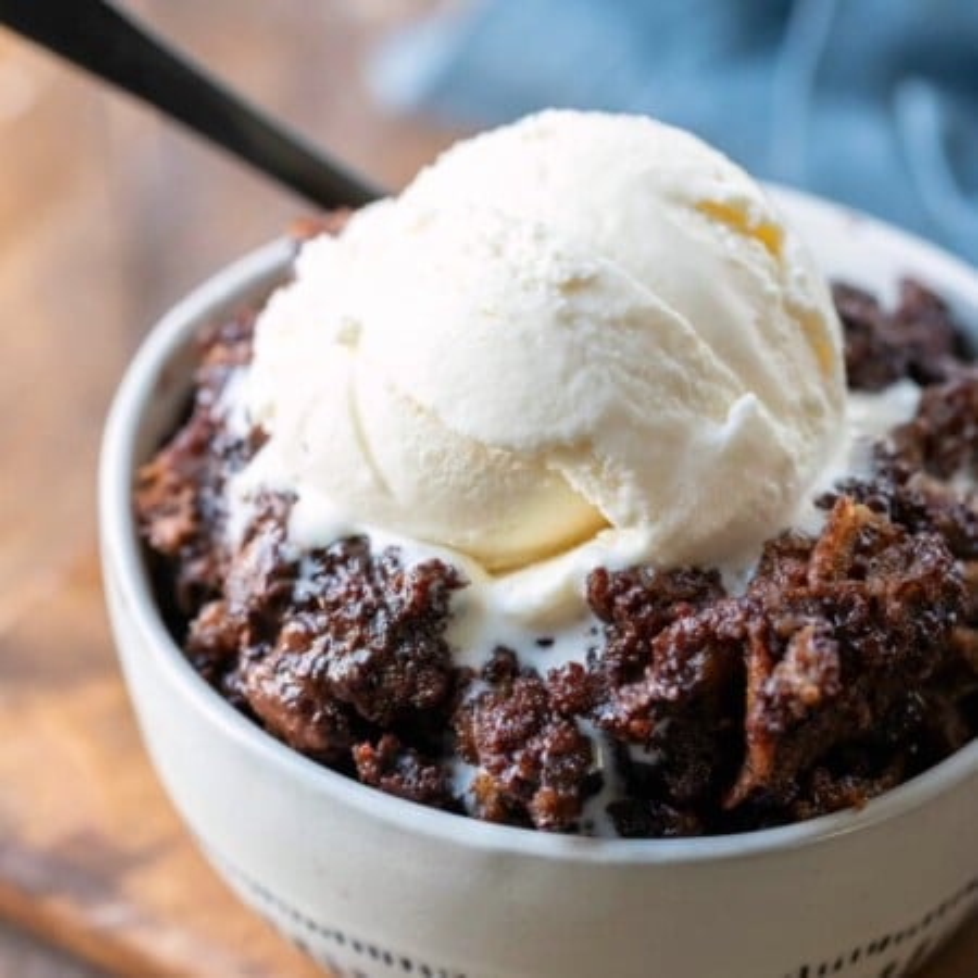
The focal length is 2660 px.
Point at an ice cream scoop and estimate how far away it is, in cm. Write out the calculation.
Pixel: (555, 355)
Endpoints: (251, 377), (837, 333)
Span in pixels = √((837 − 251)² + (377 − 333)²) = 588 px
Real span ≈ 6.0 cm
Distance = focal length × real span / span in pixels = 2660 × 6.0 / 588 = 27.1 cm
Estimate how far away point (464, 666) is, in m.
0.262
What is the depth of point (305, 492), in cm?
27.6
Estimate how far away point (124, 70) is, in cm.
30.2
